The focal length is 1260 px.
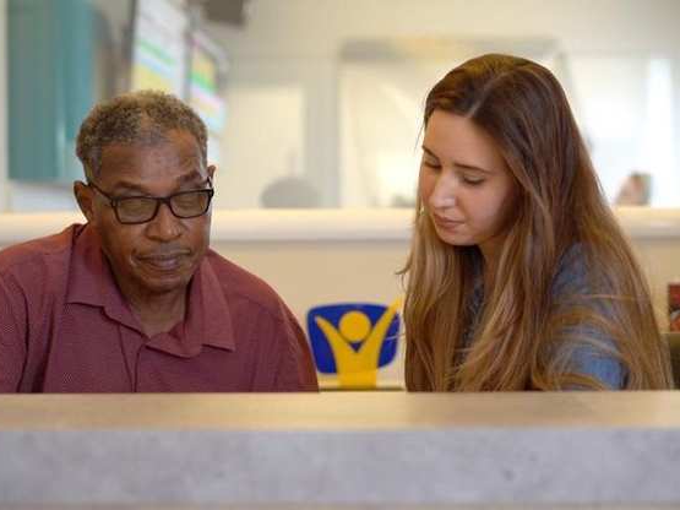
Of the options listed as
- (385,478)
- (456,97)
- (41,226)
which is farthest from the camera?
(41,226)

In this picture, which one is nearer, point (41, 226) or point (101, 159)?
point (101, 159)

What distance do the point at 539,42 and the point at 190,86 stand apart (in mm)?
1123

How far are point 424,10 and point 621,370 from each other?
263 centimetres

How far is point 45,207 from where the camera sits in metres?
3.48

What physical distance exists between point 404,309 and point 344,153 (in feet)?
6.40

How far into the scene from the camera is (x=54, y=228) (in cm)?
326

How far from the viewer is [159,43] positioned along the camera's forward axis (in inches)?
161

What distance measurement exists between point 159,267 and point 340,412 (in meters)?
0.99

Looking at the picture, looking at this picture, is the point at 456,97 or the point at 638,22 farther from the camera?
the point at 638,22

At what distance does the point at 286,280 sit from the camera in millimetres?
3223

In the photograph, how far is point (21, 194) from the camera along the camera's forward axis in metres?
3.53

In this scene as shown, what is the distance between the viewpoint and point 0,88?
11.8 feet

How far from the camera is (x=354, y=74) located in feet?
13.5

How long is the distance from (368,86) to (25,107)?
110 cm

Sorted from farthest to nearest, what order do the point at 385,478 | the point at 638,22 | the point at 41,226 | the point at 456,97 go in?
1. the point at 638,22
2. the point at 41,226
3. the point at 456,97
4. the point at 385,478

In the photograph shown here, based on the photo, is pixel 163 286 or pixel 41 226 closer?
pixel 163 286

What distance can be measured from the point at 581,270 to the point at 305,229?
61.1 inches

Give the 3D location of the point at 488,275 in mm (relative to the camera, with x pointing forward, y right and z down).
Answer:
(1915, 226, 31)

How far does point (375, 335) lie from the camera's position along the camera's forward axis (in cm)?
308

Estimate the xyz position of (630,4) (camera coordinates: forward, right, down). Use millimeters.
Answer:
(3973, 920, -794)

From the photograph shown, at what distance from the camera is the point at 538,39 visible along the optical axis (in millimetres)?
3947

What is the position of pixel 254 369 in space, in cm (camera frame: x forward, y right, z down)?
(197, -13, 18)
